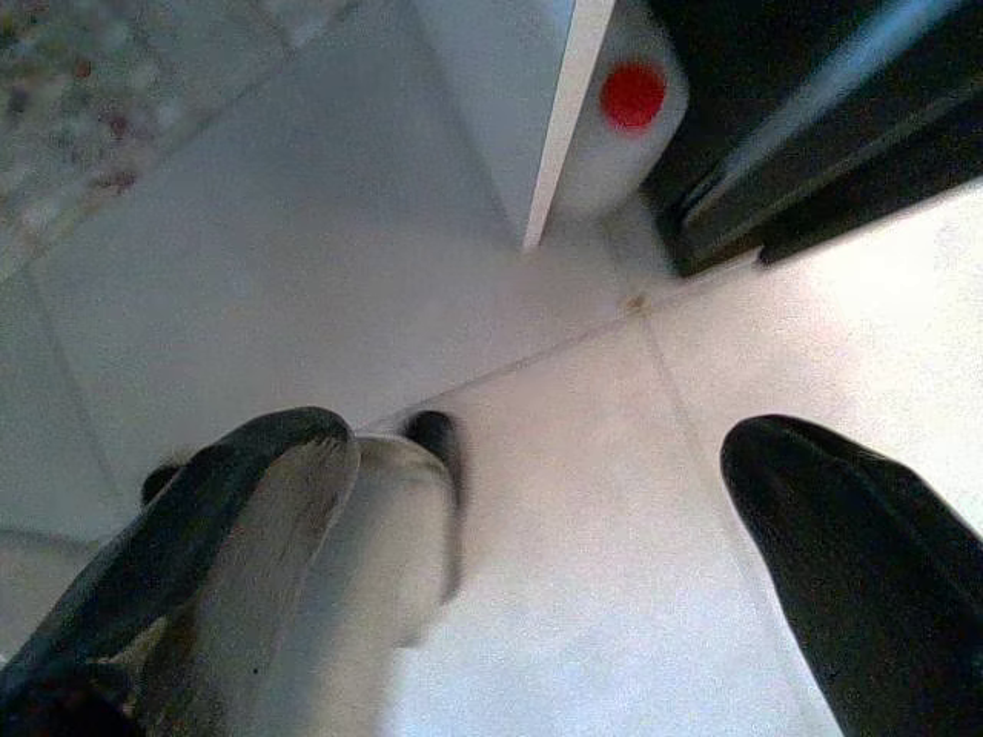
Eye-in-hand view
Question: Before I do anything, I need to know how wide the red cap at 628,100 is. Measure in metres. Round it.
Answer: Side to side, the width of the red cap at 628,100 is about 0.04 metres.

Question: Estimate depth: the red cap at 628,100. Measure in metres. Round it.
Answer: The red cap at 628,100 sits 0.40 metres from the camera.

